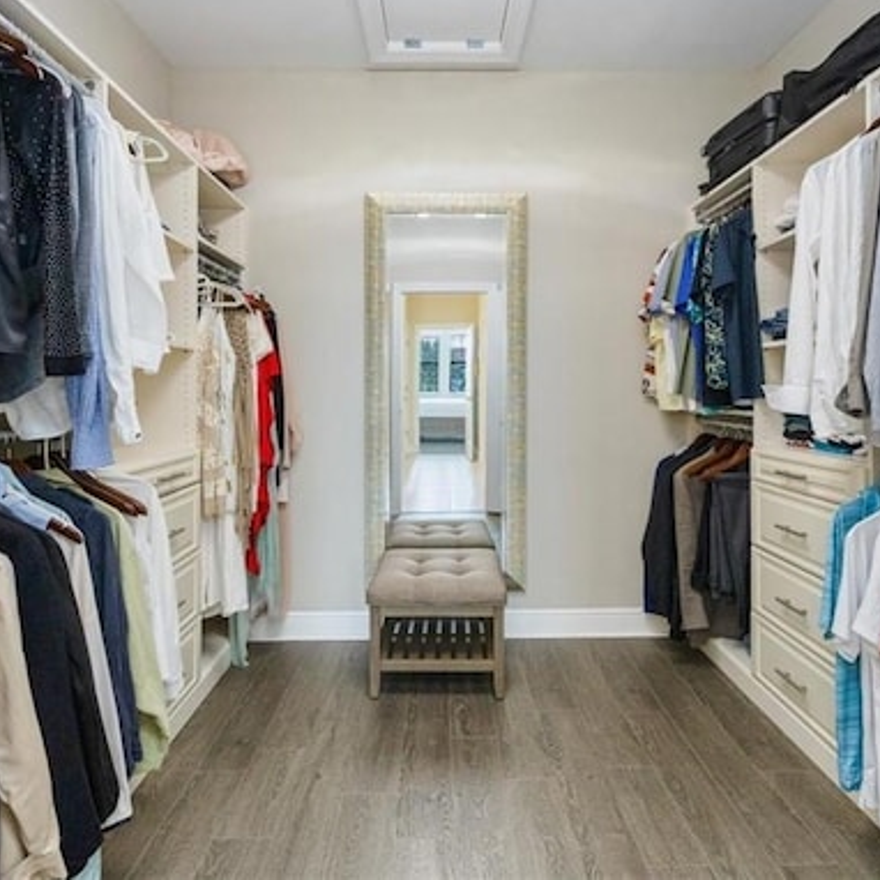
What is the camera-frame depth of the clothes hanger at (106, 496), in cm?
174.7
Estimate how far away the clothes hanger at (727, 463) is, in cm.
276.6
